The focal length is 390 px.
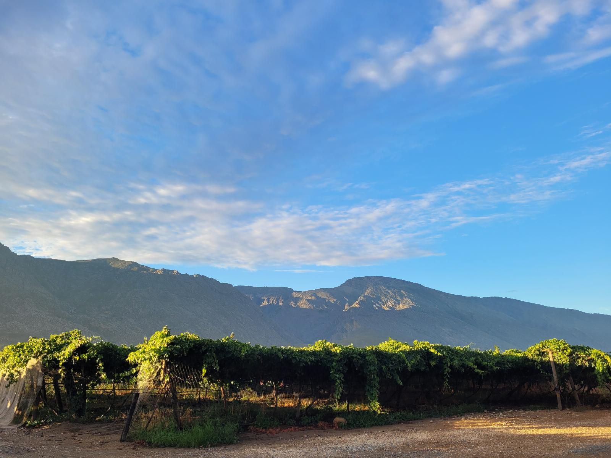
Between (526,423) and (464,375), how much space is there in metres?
4.53

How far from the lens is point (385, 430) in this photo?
13.8 metres

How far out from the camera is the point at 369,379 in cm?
1573

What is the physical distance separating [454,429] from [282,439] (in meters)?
6.13

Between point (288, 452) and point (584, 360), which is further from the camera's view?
point (584, 360)

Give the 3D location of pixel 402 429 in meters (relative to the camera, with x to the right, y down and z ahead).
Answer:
(3.52, 7.29, 14.02)

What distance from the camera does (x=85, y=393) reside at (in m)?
16.0

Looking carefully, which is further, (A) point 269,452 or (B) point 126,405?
(B) point 126,405

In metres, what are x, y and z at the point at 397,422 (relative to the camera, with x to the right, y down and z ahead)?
(3.70, 7.80, 15.50)

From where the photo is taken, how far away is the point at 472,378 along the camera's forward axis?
19516 mm

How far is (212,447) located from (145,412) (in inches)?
104

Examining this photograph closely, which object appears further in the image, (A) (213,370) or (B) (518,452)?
(A) (213,370)

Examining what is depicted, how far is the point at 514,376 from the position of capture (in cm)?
2050

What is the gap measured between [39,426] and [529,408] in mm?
21705

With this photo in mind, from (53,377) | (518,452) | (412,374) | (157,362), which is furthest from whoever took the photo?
(412,374)

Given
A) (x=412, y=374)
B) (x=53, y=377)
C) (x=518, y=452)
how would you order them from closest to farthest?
(x=518, y=452)
(x=53, y=377)
(x=412, y=374)

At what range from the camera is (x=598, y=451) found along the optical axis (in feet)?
32.3

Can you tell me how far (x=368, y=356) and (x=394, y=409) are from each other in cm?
323

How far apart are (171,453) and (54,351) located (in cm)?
809

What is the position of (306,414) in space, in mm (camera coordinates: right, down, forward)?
(37, 7207, 14969)

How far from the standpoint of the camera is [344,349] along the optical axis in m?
16.2

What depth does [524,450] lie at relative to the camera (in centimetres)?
1017

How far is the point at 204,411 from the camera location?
13.0 metres
